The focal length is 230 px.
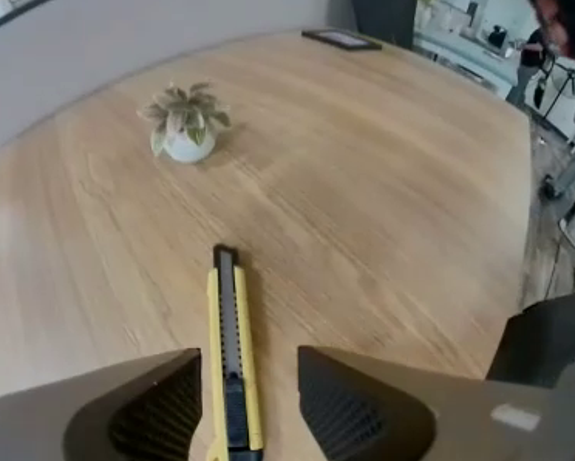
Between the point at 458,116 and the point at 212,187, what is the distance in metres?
0.475

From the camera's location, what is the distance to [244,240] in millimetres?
198

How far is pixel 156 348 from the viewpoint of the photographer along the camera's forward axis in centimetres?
14.0

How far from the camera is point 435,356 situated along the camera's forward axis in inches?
6.06

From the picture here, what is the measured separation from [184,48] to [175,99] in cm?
52.1

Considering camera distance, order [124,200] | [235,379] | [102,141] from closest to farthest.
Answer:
[235,379]
[124,200]
[102,141]

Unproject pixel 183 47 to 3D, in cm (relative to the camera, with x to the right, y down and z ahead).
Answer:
(-26.9, -51.0, 50.4)

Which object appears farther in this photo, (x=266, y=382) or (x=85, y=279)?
(x=85, y=279)

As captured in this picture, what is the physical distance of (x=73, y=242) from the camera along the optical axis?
179 millimetres

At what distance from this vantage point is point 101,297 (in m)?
0.154

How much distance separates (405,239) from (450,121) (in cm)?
31.7

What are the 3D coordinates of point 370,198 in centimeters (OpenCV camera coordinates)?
(8.6, -3.3, 23.7)

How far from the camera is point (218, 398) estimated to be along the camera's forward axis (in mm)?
122

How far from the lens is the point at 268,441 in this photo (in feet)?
0.381

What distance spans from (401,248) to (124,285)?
0.806 ft

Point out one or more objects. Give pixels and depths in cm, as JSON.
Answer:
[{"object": "wooden table", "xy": [384, 203], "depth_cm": 23.5}, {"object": "yellow utility knife", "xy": [232, 373], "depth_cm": 13.2}]

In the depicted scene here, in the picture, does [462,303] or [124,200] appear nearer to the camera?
[462,303]

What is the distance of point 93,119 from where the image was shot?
1.029ft
